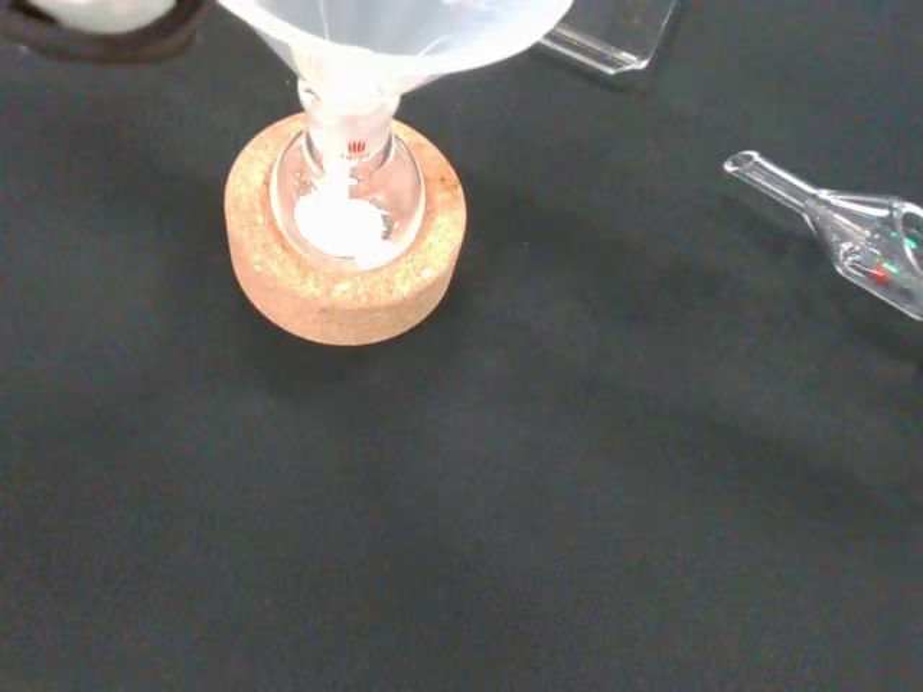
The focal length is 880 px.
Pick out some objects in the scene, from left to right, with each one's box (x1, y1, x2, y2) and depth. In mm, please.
1. clear plastic tray: [542, 0, 678, 76]; 386 mm
2. clear glass adapter: [724, 151, 923, 320]; 344 mm

